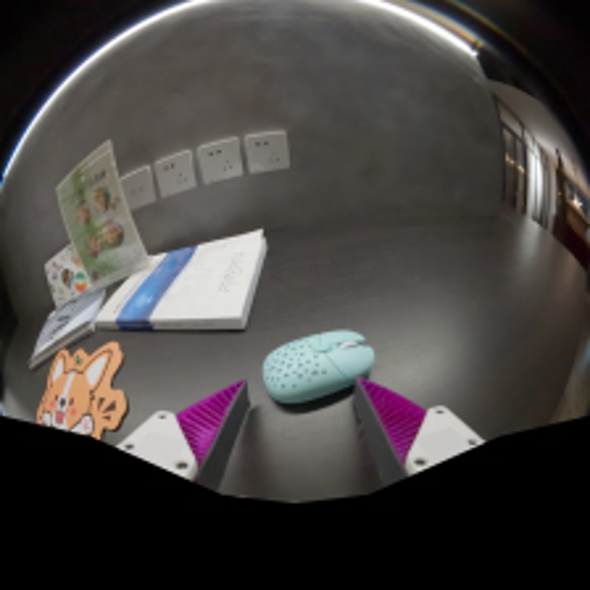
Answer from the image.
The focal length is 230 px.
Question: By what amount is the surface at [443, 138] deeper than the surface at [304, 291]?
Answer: 4.2 inches

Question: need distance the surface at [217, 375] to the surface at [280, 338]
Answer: 3.2 inches

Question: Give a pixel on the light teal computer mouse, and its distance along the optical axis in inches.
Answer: [317, 364], 7.3 inches

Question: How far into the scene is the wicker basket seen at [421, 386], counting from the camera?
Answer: no wicker basket in view

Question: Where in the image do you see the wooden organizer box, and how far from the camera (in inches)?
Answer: wooden organizer box not visible

